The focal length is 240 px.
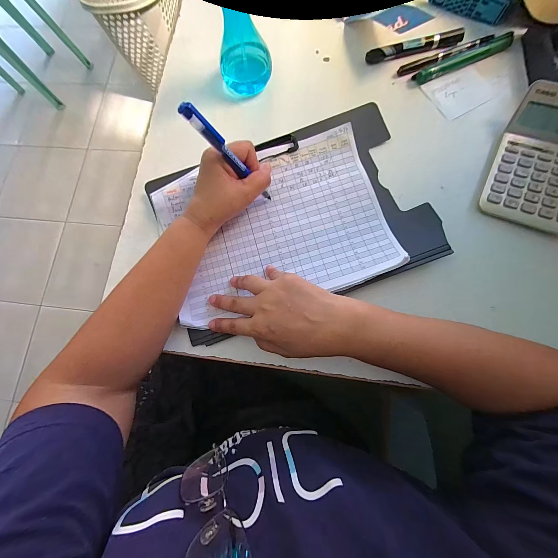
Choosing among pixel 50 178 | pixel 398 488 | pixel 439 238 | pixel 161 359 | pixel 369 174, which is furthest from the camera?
pixel 50 178

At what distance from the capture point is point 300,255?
319 mm

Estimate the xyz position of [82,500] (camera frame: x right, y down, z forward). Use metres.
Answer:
(-0.151, 0.170, 0.186)

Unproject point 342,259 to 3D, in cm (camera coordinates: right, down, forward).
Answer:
(8.1, -2.5, 30.7)

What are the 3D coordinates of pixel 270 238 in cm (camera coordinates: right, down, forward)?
(-1.1, -5.4, 32.6)

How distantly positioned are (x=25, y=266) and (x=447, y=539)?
163.7cm

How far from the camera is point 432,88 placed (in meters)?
0.350

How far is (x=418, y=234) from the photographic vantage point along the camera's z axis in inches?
11.99

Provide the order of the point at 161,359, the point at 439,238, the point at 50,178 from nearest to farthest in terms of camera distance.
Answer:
the point at 439,238 → the point at 161,359 → the point at 50,178

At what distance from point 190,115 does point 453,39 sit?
414 mm

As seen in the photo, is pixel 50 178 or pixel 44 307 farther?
pixel 50 178

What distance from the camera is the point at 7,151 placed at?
1.194 meters

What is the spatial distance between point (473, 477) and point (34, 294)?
1.549 metres

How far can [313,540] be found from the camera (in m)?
0.177

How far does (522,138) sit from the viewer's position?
0.313 meters

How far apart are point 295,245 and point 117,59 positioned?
1648mm

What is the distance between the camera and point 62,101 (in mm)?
1252

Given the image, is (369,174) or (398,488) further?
(369,174)

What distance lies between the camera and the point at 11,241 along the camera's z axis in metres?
1.111

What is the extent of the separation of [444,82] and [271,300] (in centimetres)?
40.4

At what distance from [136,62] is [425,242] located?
1338 millimetres

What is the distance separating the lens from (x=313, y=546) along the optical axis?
0.568 feet
